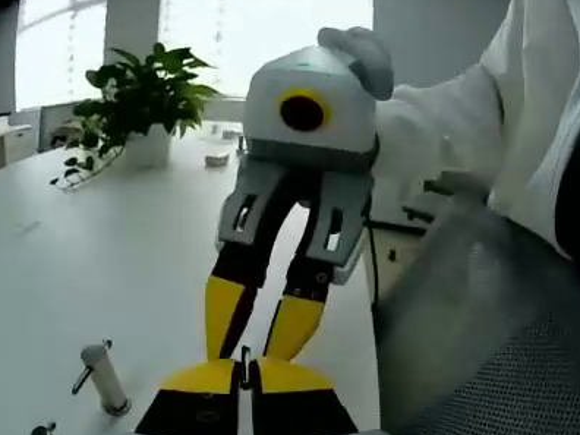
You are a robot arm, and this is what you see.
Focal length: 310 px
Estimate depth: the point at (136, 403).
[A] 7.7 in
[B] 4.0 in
[A]
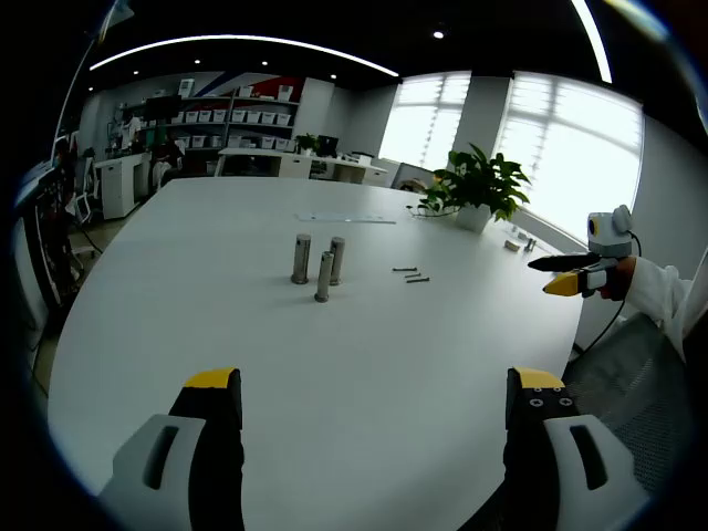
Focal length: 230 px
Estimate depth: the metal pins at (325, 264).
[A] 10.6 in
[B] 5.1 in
[A]
